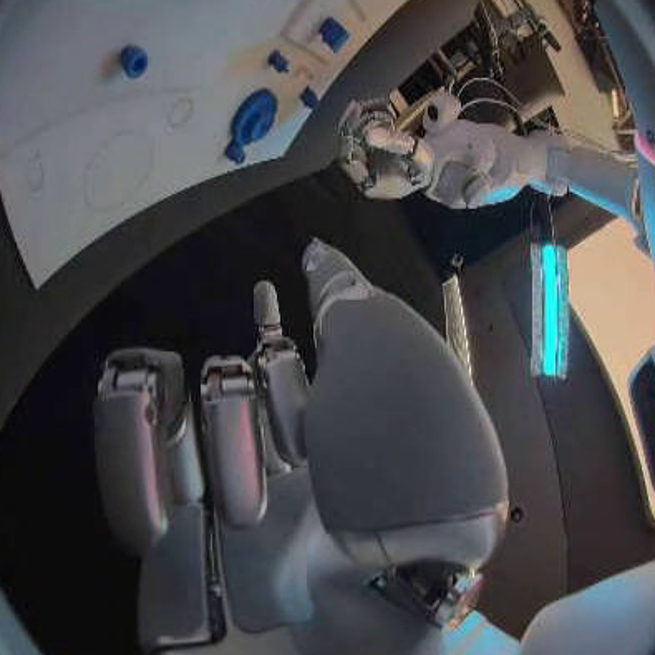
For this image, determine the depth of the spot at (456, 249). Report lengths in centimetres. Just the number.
247.7
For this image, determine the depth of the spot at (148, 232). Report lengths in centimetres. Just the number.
21.3
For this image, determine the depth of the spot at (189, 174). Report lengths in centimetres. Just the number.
19.8
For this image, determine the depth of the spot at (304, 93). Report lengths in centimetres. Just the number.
24.2
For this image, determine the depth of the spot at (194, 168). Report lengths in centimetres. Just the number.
19.7
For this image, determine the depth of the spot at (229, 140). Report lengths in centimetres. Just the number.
21.2
